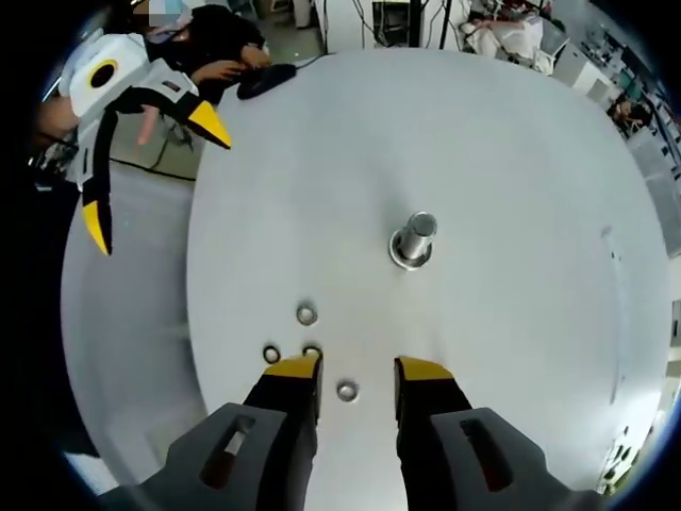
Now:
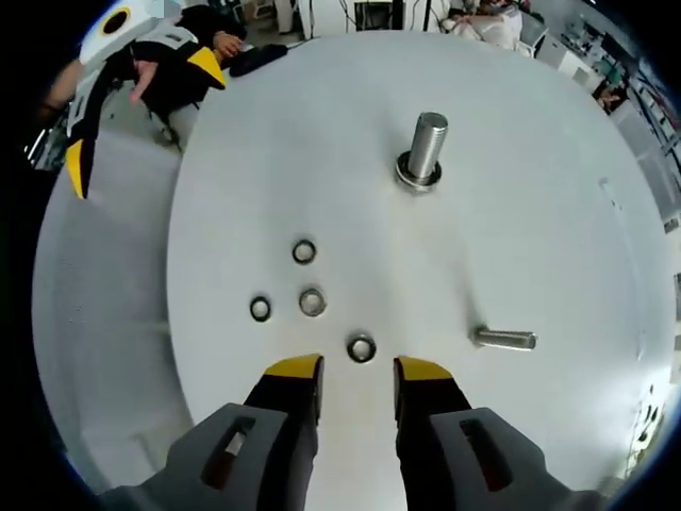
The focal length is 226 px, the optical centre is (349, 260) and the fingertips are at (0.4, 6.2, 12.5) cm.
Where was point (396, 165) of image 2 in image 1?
[390, 245]
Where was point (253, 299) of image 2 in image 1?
[265, 347]
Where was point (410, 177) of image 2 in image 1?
[401, 258]
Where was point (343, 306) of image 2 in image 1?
[337, 357]
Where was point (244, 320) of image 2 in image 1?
[258, 361]
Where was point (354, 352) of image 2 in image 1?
[341, 394]
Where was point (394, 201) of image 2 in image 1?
[387, 275]
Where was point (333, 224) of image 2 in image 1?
[331, 292]
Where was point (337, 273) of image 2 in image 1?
[333, 334]
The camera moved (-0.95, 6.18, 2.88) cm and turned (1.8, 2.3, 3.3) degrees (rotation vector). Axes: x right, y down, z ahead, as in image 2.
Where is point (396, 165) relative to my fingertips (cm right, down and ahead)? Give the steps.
Match in image 1: (390, 245)
Lens distortion: too large to triangulate
Depth ≈ 15.7 cm
Right of the camera ≈ 3.5 cm
Down from the camera ≈ -7.1 cm
From the fingertips = (right, down, depth) - fingertips = (3.5, -7.1, 15.7) - (0.4, 6.2, 12.5) = (3.1, -13.3, 3.2) cm
Would closing now pinch that exact spot? no
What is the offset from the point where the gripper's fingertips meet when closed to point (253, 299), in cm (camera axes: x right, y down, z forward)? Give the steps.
Match in image 1: (265, 347)
Lens distortion: too large to triangulate
Depth ≈ 15.4 cm
Right of the camera ≈ -7.0 cm
Down from the camera ≈ 2.9 cm
From the fingertips = (right, down, depth) - fingertips = (-7.0, 2.9, 15.4) - (0.4, 6.2, 12.5) = (-7.4, -3.3, 2.9) cm
Would closing now pinch that exact spot? no
